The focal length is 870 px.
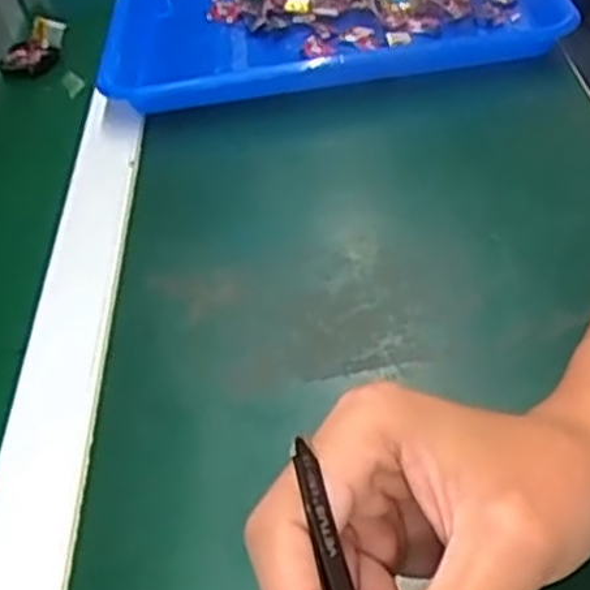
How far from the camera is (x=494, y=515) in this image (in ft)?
0.76

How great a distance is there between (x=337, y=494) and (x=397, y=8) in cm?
49.8

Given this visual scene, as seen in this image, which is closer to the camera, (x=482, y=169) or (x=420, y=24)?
(x=482, y=169)

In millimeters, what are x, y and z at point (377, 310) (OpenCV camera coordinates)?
(41, 8, 435)

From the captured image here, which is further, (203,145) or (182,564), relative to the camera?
(203,145)

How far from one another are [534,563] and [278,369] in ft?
0.68

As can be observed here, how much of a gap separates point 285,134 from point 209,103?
0.06m

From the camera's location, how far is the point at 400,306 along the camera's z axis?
0.43 m

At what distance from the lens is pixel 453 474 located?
0.812 feet

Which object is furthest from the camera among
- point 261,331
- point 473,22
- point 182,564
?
point 473,22

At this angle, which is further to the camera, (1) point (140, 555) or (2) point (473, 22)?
(2) point (473, 22)

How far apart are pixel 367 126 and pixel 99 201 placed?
0.18m

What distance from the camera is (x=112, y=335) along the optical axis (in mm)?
460

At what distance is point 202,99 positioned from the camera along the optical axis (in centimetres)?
60.4

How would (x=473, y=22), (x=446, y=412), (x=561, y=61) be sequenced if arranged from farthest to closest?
(x=473, y=22)
(x=561, y=61)
(x=446, y=412)

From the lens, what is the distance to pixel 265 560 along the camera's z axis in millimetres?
227

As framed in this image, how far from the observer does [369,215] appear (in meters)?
0.51

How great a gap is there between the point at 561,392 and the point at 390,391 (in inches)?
2.89

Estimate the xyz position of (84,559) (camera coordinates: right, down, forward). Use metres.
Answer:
(-0.082, 0.104, 0.356)

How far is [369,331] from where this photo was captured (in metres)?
0.42

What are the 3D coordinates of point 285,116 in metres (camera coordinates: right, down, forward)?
(-0.006, -0.123, 0.607)

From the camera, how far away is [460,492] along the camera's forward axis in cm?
24.5

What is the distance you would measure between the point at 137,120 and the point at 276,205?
5.38 inches
